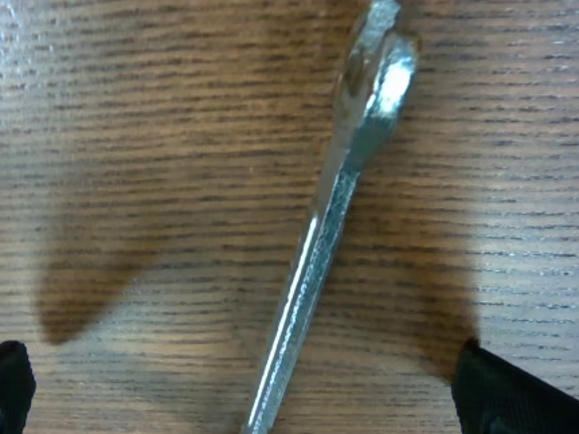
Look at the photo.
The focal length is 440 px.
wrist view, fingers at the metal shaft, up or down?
up

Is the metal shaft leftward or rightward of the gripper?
right

